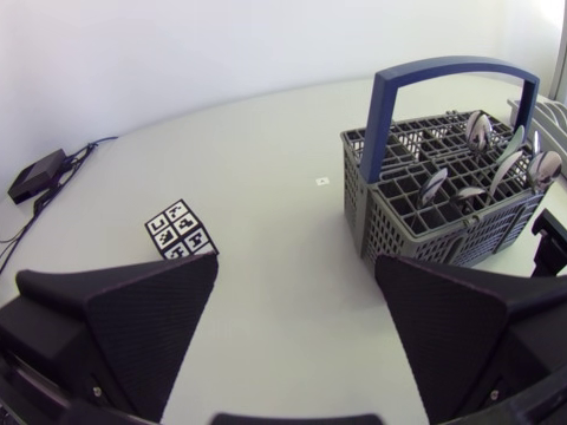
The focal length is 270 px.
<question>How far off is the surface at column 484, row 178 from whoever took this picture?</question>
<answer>7.4 inches.</answer>
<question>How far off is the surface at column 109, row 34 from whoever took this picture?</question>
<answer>17.4 inches.</answer>
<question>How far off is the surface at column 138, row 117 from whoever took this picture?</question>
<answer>24.6 inches.</answer>
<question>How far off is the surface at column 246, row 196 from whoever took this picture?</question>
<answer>15.6 inches.</answer>
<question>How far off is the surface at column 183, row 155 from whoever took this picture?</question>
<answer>19.8 inches.</answer>
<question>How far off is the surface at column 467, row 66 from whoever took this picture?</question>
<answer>5.5 inches.</answer>
